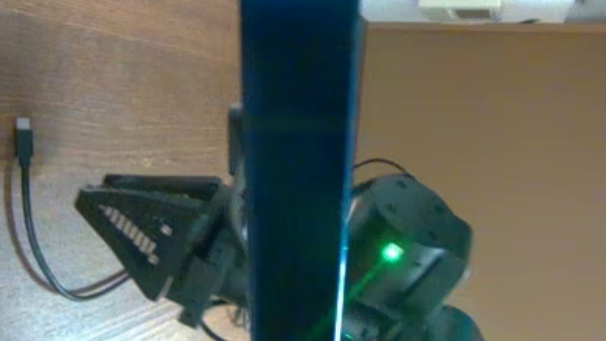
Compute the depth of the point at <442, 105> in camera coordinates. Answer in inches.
39.0 in

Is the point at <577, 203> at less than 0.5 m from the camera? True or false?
False

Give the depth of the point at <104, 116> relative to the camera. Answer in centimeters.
40.3 cm

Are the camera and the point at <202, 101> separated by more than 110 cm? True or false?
False

